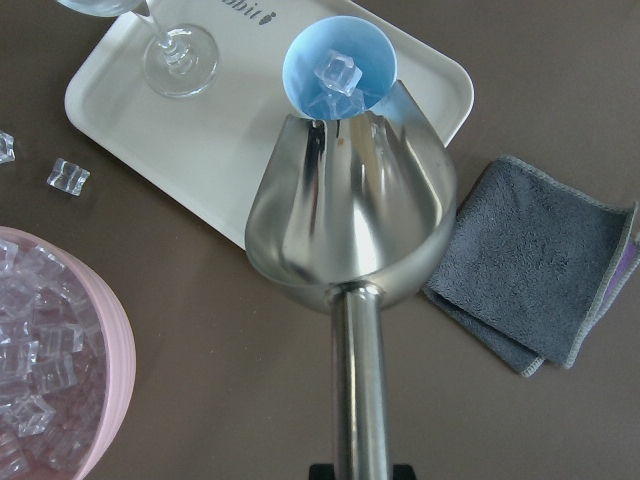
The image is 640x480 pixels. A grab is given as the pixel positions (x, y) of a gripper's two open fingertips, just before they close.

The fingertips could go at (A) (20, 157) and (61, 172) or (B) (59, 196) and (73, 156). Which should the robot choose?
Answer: B

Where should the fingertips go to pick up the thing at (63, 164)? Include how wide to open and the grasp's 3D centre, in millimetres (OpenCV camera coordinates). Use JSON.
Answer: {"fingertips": [[49, 169], [90, 186]], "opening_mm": 44, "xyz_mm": [-220, -53, 405]}

